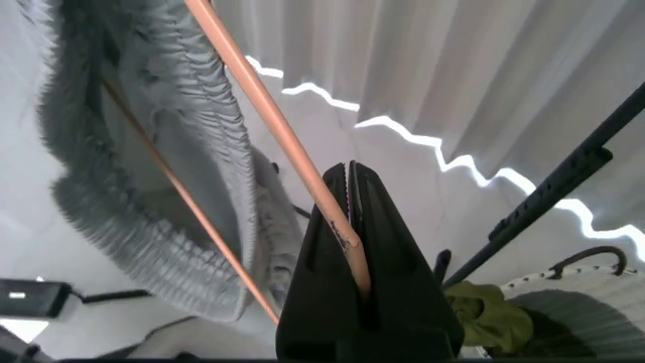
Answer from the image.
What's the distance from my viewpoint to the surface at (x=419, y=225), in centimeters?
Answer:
About 122.4cm
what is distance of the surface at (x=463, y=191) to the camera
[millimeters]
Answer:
About 1315mm
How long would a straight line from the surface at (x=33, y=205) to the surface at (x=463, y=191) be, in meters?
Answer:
About 1.664m
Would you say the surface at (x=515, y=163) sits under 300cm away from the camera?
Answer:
Yes
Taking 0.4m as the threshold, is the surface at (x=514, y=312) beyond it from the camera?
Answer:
Yes
